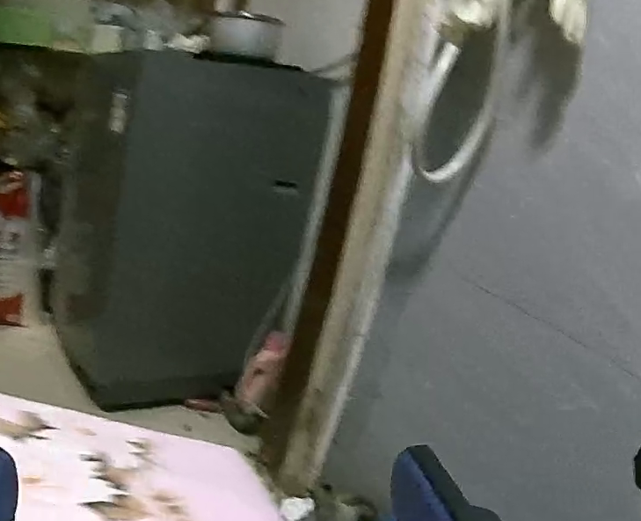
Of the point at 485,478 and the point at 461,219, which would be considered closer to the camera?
the point at 485,478

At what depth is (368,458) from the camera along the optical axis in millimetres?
1107

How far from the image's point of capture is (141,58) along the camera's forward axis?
1.00 m

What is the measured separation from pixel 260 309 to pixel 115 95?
62.9cm

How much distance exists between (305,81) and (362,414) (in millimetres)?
766

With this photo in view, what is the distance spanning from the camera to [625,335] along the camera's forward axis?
27.52 inches

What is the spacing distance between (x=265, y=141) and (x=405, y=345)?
0.55 meters

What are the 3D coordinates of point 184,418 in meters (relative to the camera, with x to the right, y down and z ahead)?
(-0.336, 0.398, 1.288)

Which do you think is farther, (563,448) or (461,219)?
(461,219)

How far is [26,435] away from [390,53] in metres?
0.86

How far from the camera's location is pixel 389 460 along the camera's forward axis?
106.2 cm

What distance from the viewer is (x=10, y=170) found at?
1.42 m

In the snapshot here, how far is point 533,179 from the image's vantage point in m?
0.85

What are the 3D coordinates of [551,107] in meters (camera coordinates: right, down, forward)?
(0.394, -0.253, 0.818)

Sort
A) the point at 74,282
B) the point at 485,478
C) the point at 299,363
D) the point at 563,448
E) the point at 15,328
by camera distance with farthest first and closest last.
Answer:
1. the point at 15,328
2. the point at 74,282
3. the point at 299,363
4. the point at 485,478
5. the point at 563,448

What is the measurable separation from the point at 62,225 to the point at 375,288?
932mm

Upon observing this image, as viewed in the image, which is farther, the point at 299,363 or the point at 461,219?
the point at 299,363

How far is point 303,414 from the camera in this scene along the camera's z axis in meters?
1.08

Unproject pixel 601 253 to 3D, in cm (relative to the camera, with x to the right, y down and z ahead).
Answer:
(43.2, -1.8, 74.2)

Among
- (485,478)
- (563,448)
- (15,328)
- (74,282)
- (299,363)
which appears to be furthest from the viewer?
(15,328)

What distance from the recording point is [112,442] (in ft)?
1.19

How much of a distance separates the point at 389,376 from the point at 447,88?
57.3 cm

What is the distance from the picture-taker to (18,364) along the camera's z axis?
1286mm
